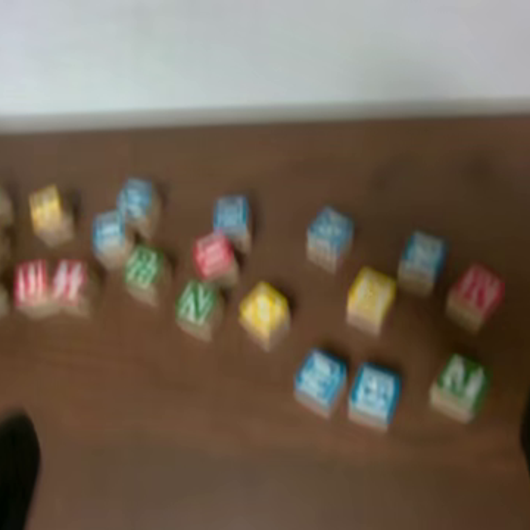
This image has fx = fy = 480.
my fingertips and the blue cube @ (323, 373): how far apart?
Answer: around 268 millimetres
What forward distance along the gripper's pointing direction separates the fingertips from the yellow-faced cube @ (373, 292)?
Answer: around 264 millimetres
Would you need to slide right to line up with the yellow-faced cube @ (373, 292)? Write 1 for yes and 0 for no.
Answer: 1
